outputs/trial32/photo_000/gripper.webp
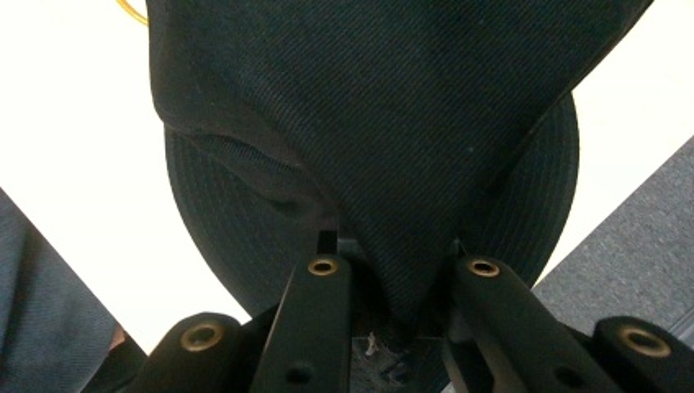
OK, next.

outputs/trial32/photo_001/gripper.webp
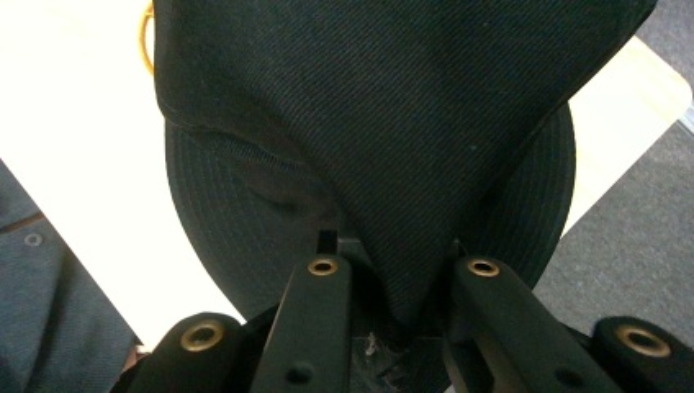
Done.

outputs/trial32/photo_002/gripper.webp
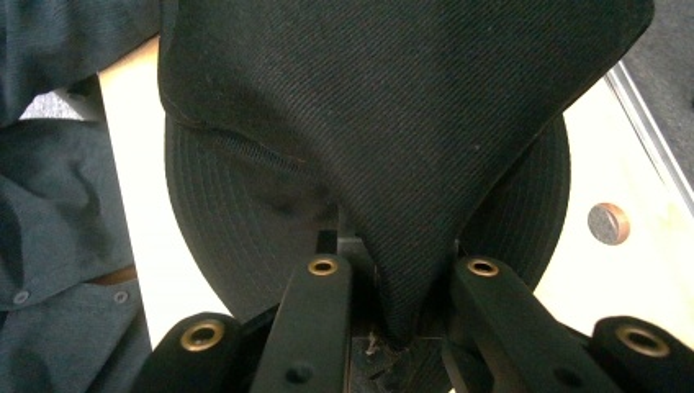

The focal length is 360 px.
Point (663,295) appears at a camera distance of 39.2 centimeters.
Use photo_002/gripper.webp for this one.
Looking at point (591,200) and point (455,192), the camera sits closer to point (455,192).
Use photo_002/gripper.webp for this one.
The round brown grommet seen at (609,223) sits 40.8 centimeters from the camera.
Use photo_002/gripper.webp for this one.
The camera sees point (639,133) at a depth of 43.9 centimeters.
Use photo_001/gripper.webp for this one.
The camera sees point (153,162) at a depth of 36.9 centimeters.
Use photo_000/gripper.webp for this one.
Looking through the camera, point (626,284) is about 100.0 centimeters away.
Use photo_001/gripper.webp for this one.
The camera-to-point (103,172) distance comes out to 36.4 centimeters.
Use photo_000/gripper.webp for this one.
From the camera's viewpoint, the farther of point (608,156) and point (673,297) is point (673,297).
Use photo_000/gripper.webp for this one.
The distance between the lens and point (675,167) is 102.4 centimeters.
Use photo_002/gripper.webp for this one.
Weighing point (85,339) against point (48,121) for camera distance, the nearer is point (85,339).
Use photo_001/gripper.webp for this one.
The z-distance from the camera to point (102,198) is 36.0 centimeters.
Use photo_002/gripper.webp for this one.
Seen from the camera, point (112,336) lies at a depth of 37.9 centimeters.
